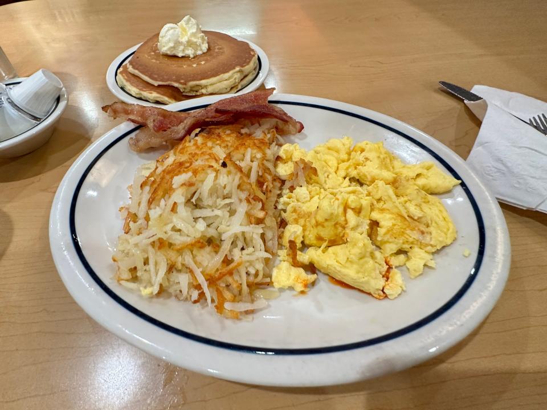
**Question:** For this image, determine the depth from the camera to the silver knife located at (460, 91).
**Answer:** about 433 millimetres

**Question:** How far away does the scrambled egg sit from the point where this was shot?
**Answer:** about 285 millimetres

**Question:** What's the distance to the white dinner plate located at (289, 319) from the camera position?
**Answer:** about 245 millimetres

